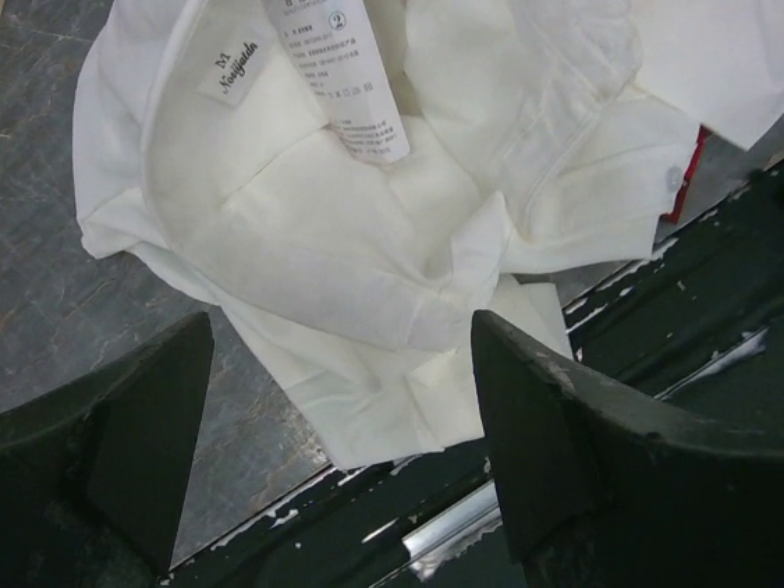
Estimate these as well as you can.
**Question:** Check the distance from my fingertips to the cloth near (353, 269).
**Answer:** 2.9 in.

